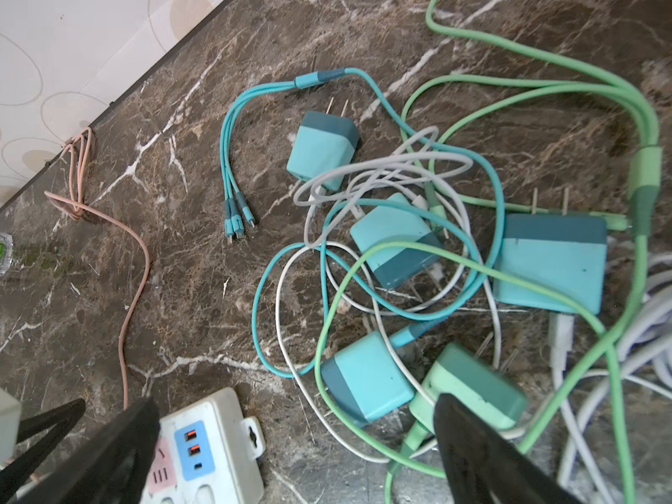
### fingertips to the mint green plug near column 469, row 383, forward component along the tool axis only? Reply in plain English.
Approximately 42 mm.

### Determine whether the gripper is lined up with the mint green plug near column 469, row 383 to a tolerance of 50 mm. Yes or no?
no

